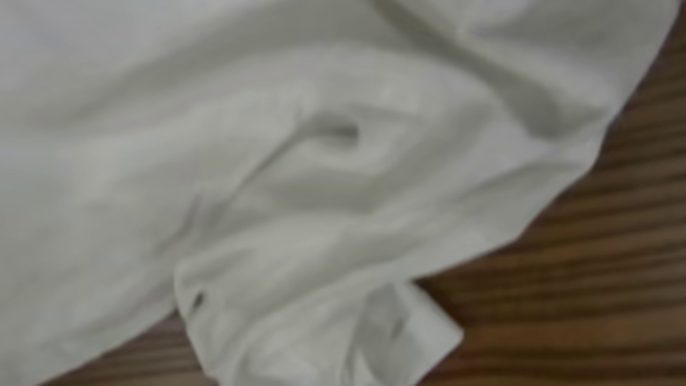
Which one is closer up, the surface at <52, 223> or the surface at <594, 114>?
the surface at <594, 114>
Checking: how far is the surface at <36, 143> from the surface at <594, 114> (meters)? A rough figure will do.
0.21 m
Quick one: depth of the surface at <411, 310> (meters)? A rough figure will do.
0.23 m
If you stretched a string from the surface at <411, 310> straight to the surface at <532, 235>, how long would it be (meters)? A rough figure will do.
0.05 m
How far is the surface at <532, 235> from where the picture was taken (meters)? A rough figure will do.
0.22 m
Please report the distance between the lens and the surface at <653, 255>. Use meters. A rough figure will do.
0.22 m
I need to know: is the surface at <185, 25> over 0.1 m from the camera? True or false?
true
